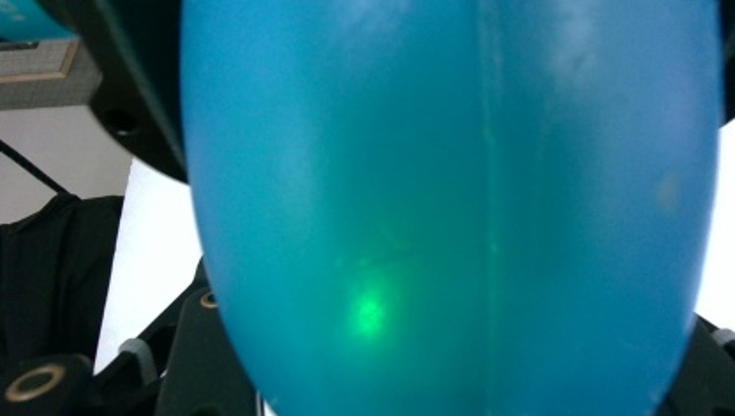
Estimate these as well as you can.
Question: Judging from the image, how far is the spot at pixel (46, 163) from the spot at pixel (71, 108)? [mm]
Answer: 193 mm

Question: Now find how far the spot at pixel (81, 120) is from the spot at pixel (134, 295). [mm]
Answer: 1139 mm

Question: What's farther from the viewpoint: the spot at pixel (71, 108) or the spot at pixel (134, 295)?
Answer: The spot at pixel (71, 108)

